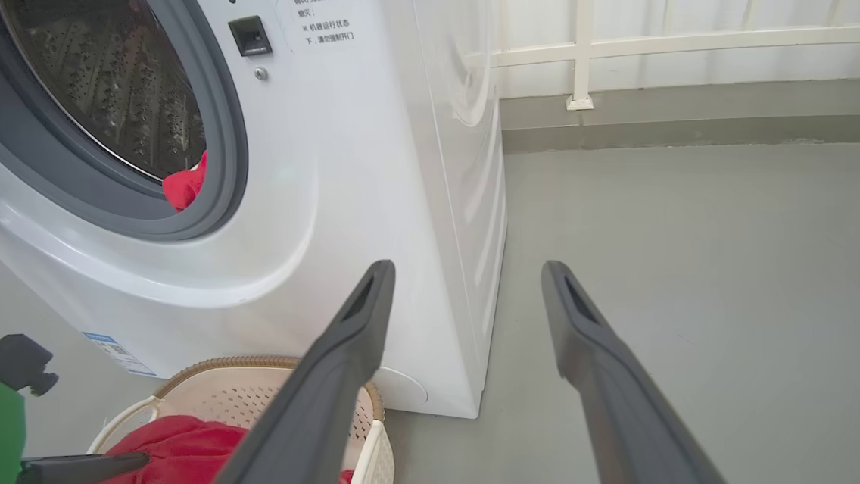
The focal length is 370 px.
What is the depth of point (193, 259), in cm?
38.9
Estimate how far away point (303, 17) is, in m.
0.199
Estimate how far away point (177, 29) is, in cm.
23.1
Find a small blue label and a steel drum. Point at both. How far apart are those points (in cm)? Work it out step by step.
Small blue label: at (116, 351), depth ≈ 54.9 cm
Steel drum: at (94, 60), depth ≈ 50.8 cm
Offset across the image ≈ 42.6 cm
Depth offset = 54.9 − 50.8 = 4.1 cm
Distance = √(offset across the image² + depth offset²) = √(42.6² + 4.1²) = 42.8 cm
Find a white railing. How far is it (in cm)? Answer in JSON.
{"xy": [653, 45], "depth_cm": 97.0}
